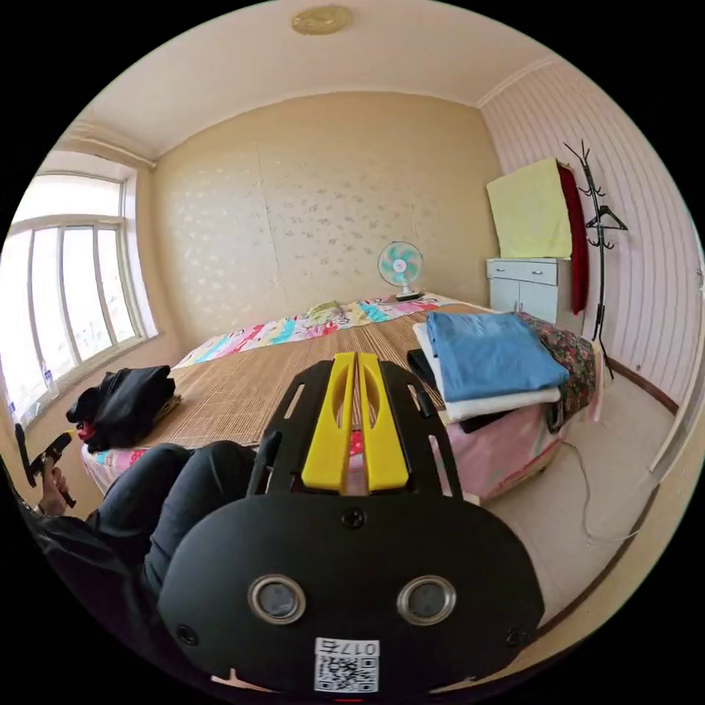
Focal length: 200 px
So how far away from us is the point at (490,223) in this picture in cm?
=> 172
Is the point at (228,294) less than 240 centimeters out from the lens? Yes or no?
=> yes
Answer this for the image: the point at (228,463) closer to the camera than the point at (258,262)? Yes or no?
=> yes
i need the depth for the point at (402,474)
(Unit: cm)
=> 6
